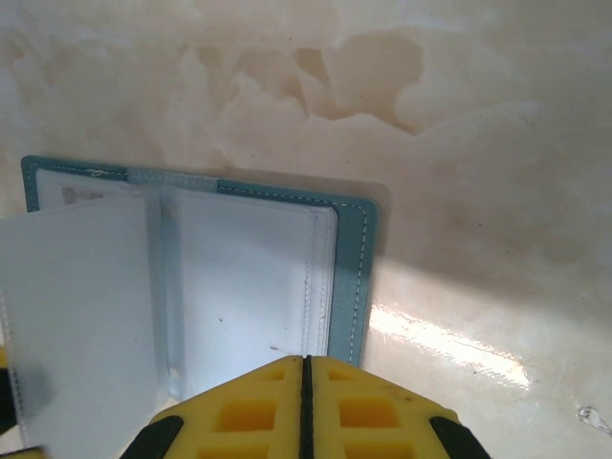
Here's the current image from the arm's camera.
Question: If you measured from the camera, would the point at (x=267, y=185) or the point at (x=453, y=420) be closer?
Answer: point at (x=453, y=420)

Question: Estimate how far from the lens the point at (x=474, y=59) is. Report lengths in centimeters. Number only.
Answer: 10.3

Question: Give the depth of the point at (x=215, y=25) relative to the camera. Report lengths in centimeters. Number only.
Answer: 12.5

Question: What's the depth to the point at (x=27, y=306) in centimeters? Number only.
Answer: 10.0

